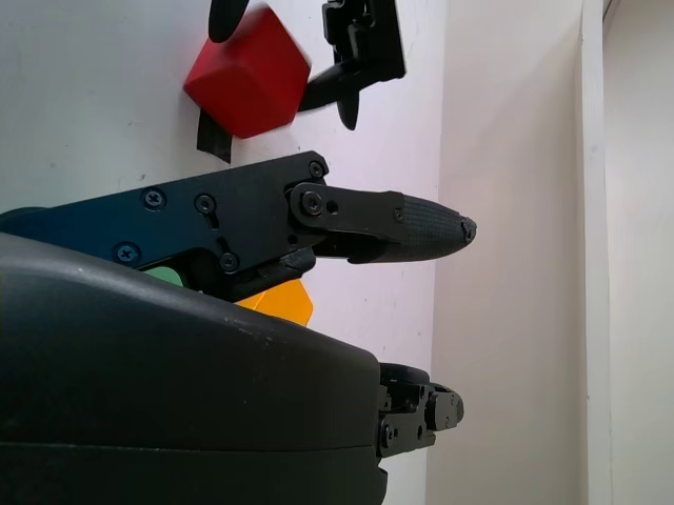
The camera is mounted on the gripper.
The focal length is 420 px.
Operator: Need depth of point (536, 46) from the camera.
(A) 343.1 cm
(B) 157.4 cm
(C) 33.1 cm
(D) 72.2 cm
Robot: D
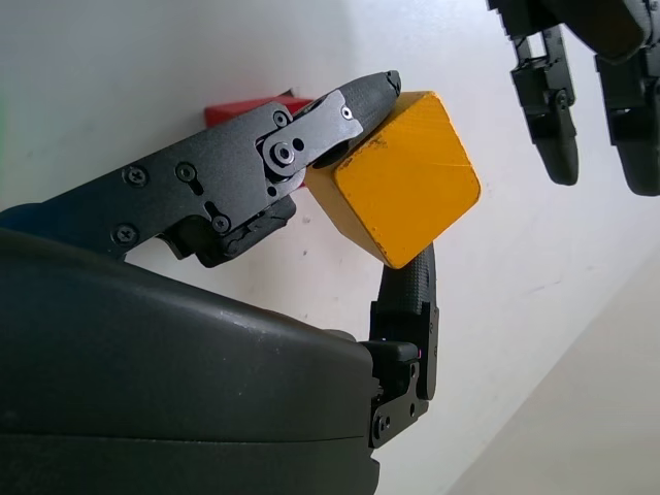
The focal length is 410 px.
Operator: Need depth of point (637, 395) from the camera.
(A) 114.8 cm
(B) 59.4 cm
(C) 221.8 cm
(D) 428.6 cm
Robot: B
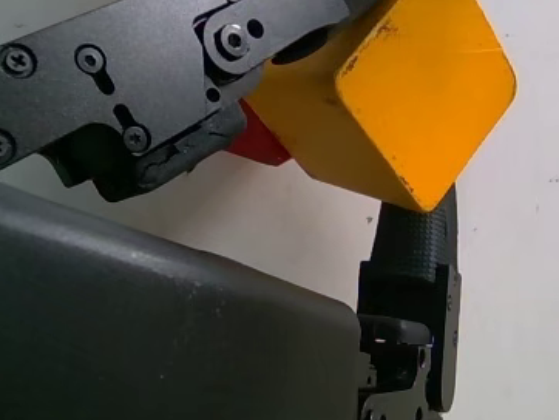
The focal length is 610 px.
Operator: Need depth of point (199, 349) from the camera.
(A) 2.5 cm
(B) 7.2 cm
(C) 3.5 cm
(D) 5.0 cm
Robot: B
